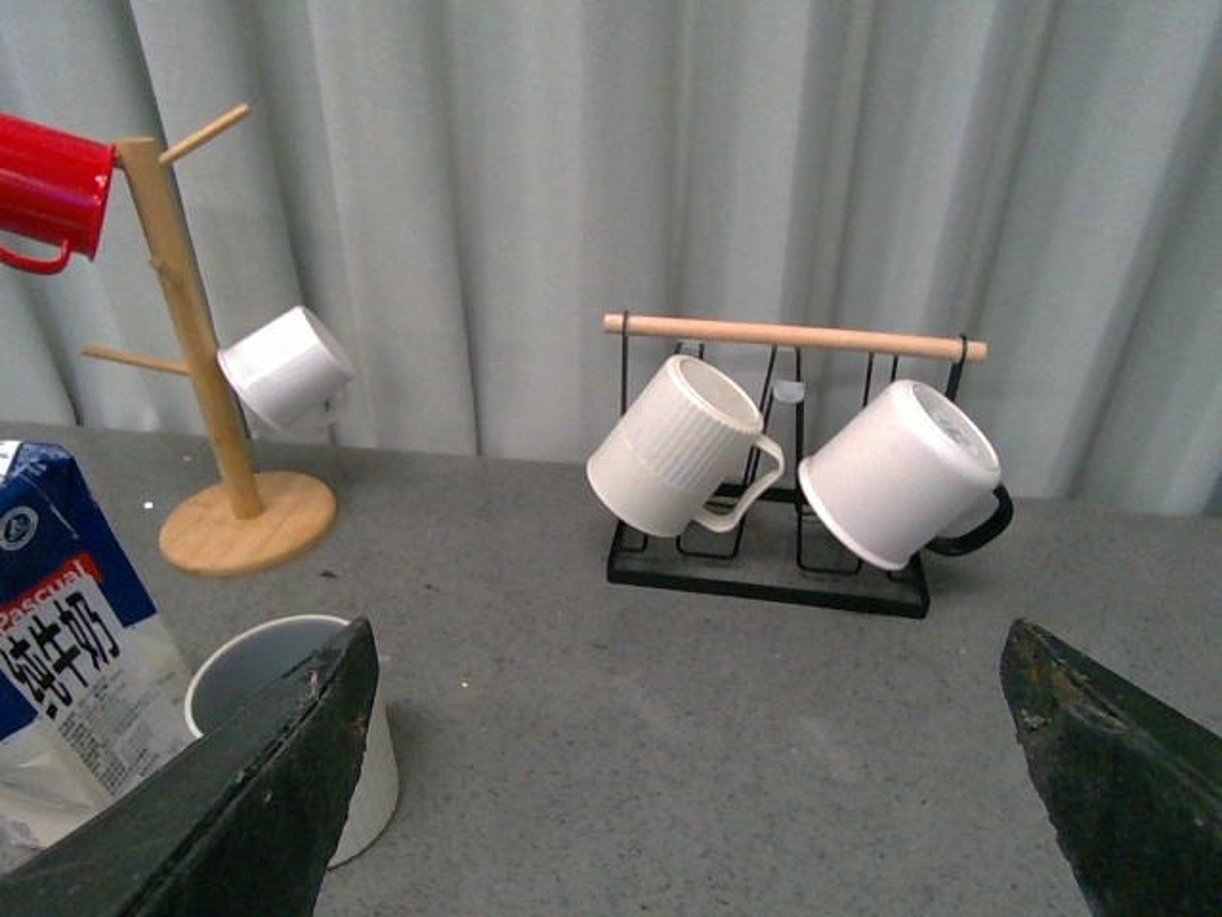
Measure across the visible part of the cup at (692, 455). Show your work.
Actual size ~ 11.3 cm
Edge pixels: (636, 526), (743, 392)
Size in pixels = sqrt((743 - 636)**2 + (526 - 392)**2) = 171 px
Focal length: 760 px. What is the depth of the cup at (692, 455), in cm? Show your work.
Distance = focal length * actual size / size in pixels = 760 * 11.3 / 171 = 50.2 cm
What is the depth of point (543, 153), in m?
0.559
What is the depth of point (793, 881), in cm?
36.0
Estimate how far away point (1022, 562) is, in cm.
57.3
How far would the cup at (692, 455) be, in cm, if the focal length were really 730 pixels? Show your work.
Distance = focal length * actual size / size in pixels = 730 * 11.3 / 171 = 48.2 cm
